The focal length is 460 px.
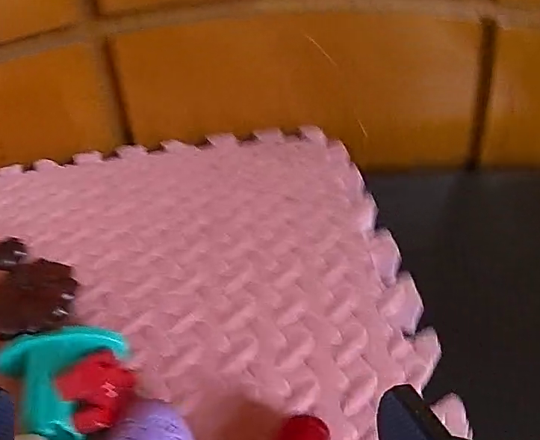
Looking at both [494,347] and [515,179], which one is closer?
[494,347]

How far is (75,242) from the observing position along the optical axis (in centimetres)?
32.9

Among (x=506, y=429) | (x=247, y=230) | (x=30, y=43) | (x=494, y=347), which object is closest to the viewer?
(x=506, y=429)

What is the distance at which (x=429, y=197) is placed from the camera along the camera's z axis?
40.4 centimetres

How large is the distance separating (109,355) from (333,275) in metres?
0.15

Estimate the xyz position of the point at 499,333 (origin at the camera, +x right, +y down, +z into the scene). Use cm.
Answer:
(15.9, 7.2, 27.9)

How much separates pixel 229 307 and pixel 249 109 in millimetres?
233

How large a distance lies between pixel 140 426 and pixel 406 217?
27.5cm

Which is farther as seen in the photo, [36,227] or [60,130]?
[60,130]

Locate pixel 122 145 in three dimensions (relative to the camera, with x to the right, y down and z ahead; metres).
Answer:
(-0.149, -0.078, 0.449)

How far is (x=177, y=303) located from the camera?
27.8 centimetres

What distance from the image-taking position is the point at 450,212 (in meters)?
0.39

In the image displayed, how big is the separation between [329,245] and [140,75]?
0.789 ft

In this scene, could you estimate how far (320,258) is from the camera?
1.010ft

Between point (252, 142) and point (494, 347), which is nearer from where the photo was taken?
point (494, 347)

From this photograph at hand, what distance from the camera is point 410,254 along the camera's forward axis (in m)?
0.34

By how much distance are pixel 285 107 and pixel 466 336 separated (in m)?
0.28

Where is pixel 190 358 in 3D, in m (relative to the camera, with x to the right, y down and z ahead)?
(-0.043, 0.077, 0.244)

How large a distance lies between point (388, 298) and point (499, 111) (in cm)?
31.2

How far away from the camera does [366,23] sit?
15.84 inches

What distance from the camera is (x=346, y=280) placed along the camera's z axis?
11.48 inches

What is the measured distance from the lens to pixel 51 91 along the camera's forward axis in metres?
0.40

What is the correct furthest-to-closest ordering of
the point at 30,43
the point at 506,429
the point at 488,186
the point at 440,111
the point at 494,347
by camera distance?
the point at 440,111 > the point at 488,186 > the point at 30,43 > the point at 494,347 > the point at 506,429
